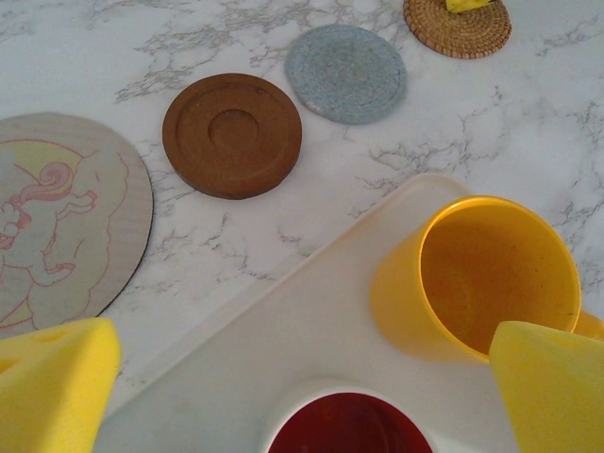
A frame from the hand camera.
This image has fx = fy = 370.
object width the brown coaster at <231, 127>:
0.107 meters
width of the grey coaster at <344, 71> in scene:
0.107 meters
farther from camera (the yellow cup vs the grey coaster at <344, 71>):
the grey coaster
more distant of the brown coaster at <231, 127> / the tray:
the brown coaster
